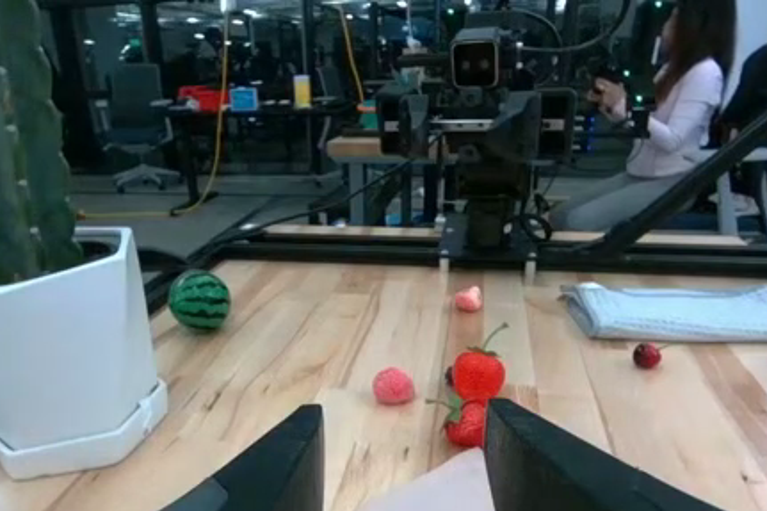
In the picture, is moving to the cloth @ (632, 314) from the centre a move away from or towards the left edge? Away from
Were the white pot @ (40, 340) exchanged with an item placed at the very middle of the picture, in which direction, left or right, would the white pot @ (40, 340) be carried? Right
